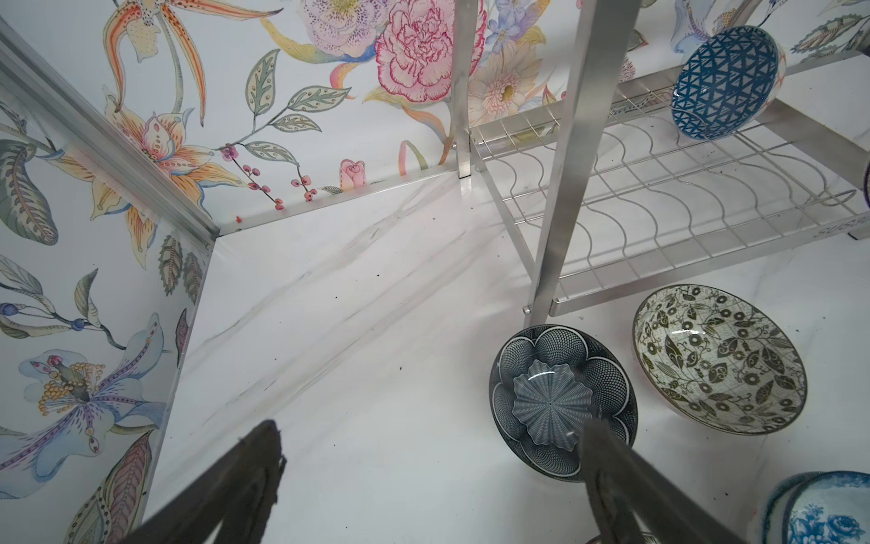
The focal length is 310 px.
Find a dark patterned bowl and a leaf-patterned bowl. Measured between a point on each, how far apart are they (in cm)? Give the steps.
Dark patterned bowl: at (560, 382), depth ≈ 29.6 cm
Leaf-patterned bowl: at (717, 357), depth ≈ 28.6 cm
Offset in the image plane ≈ 14.6 cm
Depth offset = 29.6 - 28.6 = 1.0 cm
Total distance = √(offset in the image plane² + depth offset²) = √(14.6² + 1.0²) = 14.6 cm
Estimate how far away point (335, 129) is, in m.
0.473
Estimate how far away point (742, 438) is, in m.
0.264
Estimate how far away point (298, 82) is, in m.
0.415
